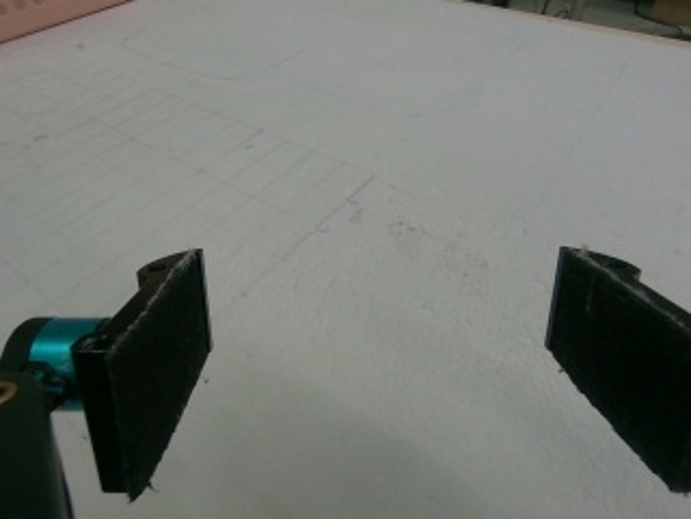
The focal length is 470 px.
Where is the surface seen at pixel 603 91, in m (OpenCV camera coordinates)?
(0.163, -0.106, 0.300)

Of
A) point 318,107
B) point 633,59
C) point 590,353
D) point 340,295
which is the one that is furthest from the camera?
point 633,59

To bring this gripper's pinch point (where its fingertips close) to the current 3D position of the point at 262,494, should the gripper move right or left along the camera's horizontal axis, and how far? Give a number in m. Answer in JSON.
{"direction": "left", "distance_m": 0.029}

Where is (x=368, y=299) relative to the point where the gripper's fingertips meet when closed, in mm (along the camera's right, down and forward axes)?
(4, 9, 70)

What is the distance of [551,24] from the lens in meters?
0.382

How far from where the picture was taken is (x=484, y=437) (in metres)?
0.144

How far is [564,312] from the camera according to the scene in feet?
0.314

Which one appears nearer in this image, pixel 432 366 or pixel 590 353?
pixel 590 353

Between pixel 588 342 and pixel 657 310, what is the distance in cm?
1.8

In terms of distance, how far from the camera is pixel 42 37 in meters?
0.382

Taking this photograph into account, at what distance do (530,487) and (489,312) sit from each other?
0.063 metres

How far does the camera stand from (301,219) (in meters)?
0.215

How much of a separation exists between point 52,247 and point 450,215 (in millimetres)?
179

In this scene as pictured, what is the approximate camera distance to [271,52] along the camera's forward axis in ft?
1.149

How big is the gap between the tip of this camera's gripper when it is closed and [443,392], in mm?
62

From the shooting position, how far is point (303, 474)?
136mm

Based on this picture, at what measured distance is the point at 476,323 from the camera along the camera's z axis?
6.84 inches

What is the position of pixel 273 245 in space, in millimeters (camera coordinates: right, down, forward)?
(-32, -6, 204)

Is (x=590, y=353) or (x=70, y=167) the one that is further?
(x=70, y=167)

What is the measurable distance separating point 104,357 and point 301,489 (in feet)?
0.295

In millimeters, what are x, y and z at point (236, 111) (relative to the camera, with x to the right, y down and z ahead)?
(-67, -91, 287)

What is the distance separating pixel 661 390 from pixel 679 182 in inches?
8.10

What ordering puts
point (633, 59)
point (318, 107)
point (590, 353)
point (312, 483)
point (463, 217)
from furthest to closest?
point (633, 59) > point (318, 107) > point (463, 217) > point (312, 483) > point (590, 353)

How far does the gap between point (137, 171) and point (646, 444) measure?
9.58 inches

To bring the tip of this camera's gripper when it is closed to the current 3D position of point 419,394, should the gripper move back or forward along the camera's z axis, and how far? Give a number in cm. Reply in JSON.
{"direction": "forward", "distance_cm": 4.1}

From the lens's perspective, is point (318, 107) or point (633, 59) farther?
point (633, 59)

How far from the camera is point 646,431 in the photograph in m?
0.076
